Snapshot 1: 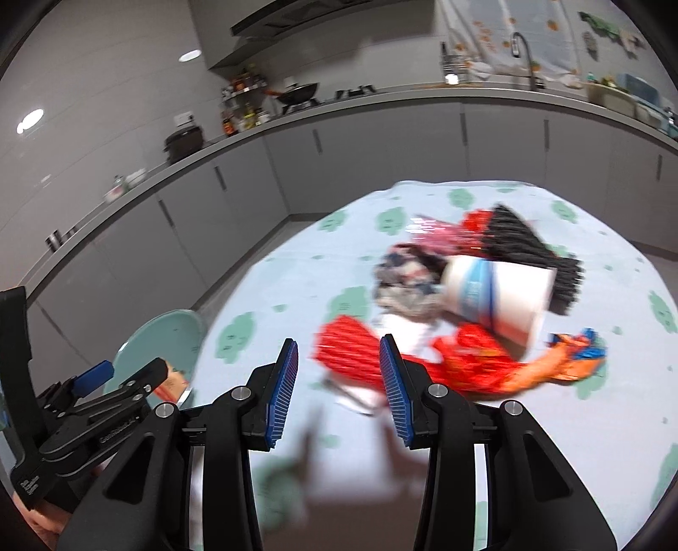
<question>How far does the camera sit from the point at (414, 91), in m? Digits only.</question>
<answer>0.970</answer>
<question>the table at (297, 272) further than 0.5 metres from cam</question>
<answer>No</answer>
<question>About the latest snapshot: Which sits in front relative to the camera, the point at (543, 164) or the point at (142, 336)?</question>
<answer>point at (142, 336)</answer>
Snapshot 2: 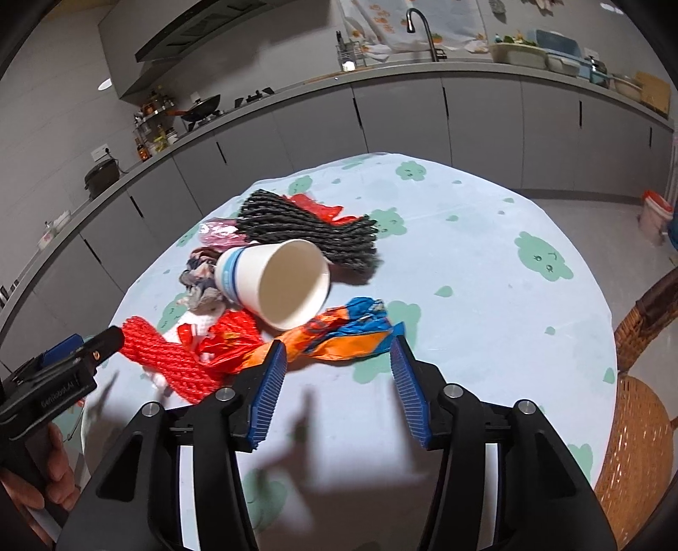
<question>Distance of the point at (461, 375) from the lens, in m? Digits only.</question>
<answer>0.137</answer>
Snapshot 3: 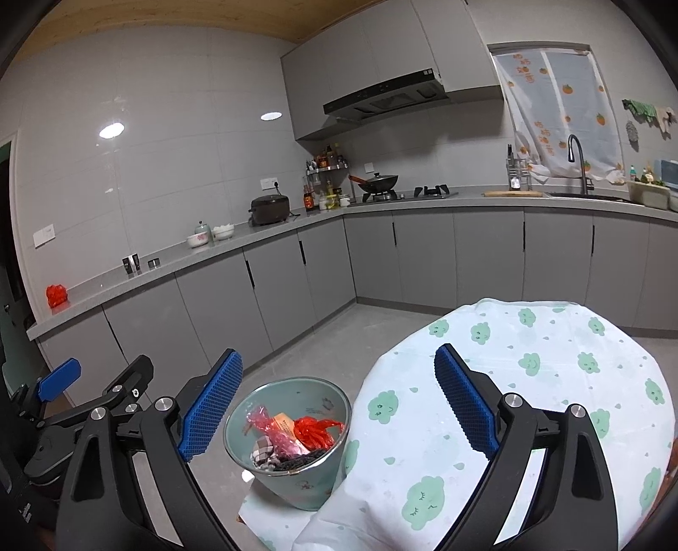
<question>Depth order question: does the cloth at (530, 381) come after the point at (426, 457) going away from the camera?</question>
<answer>Yes</answer>
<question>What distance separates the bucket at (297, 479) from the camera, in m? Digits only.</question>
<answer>0.287</answer>
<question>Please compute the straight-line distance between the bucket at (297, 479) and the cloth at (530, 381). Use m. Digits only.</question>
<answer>0.388</answer>
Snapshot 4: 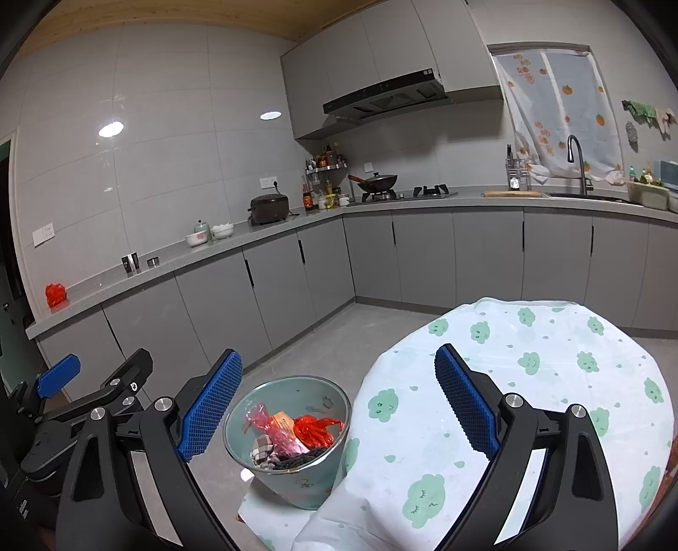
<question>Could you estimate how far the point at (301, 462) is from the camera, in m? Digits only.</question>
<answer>0.352</answer>
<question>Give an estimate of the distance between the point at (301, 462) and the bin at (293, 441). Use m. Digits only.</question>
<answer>0.044</answer>
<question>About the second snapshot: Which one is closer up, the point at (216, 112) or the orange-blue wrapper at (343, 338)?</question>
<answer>orange-blue wrapper at (343, 338)</answer>
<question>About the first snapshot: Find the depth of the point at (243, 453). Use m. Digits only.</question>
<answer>0.054</answer>
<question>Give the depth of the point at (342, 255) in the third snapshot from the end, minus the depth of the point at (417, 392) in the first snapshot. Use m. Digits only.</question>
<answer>0.129</answer>
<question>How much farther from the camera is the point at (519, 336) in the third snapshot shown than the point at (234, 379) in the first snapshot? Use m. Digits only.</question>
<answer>0.212</answer>
